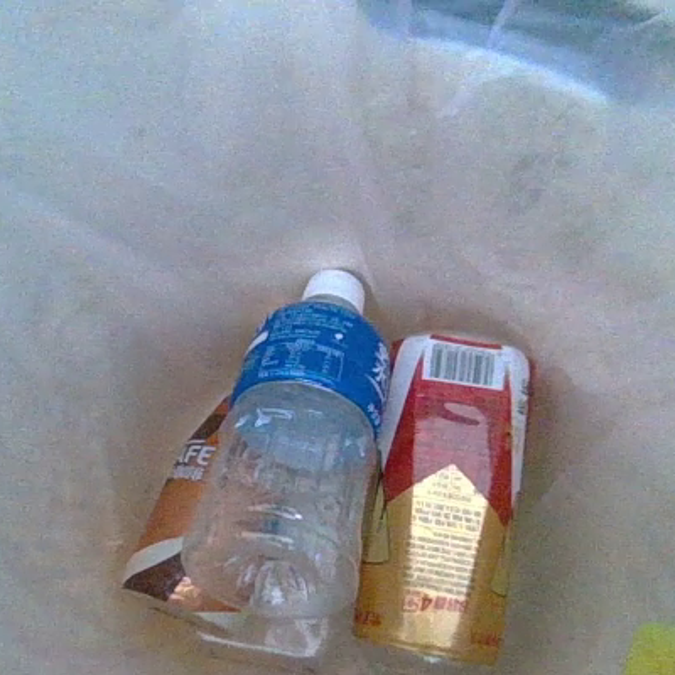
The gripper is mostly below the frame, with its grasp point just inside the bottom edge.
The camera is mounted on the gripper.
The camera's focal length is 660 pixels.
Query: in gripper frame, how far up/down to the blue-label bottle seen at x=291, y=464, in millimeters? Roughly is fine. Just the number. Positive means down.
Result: 54
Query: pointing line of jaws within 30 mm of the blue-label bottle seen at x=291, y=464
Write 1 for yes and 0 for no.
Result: 0
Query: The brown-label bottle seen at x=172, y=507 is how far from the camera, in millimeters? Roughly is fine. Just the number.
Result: 292
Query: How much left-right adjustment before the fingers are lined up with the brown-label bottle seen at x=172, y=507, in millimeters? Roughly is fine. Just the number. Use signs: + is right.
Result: -51
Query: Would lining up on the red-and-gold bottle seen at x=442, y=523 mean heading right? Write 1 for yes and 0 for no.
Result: 1
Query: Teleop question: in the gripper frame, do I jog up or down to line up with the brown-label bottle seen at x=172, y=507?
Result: down
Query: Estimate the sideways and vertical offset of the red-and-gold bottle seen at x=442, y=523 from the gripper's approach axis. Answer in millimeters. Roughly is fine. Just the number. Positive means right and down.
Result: (64, 92)
